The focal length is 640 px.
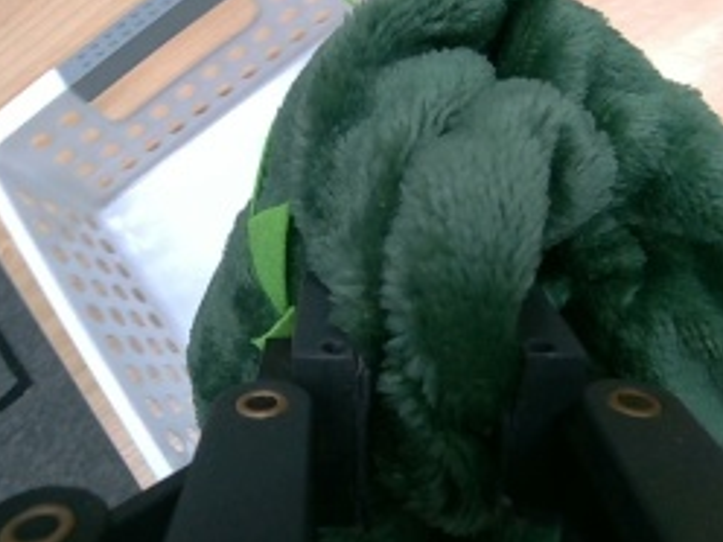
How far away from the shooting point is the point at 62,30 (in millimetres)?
325

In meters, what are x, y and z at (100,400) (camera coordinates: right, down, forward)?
(-0.120, 0.060, 0.288)

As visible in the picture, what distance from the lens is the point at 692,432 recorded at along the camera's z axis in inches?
2.68

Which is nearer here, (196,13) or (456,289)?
(456,289)

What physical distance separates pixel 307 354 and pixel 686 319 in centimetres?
5.4

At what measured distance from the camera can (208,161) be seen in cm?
29.9

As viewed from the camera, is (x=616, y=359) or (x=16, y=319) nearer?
(x=616, y=359)

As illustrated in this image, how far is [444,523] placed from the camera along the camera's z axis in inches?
3.36

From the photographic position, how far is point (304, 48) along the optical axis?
0.296 m

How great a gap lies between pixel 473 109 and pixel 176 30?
0.201m

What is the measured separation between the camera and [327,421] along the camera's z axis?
3.06 inches

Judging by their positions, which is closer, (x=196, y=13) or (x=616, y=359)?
(x=616, y=359)

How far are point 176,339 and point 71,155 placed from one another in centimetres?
9.0

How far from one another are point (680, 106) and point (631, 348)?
35mm

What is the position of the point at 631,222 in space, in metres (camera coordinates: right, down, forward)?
(0.039, -0.007, 0.094)

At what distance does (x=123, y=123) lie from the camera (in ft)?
0.874

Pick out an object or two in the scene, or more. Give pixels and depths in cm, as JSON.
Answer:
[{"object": "fuzzy green plush cloth", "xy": [514, 193], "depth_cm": 7.4}, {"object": "white perforated basket", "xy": [53, 150], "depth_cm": 25.2}]

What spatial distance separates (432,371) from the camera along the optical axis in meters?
0.080
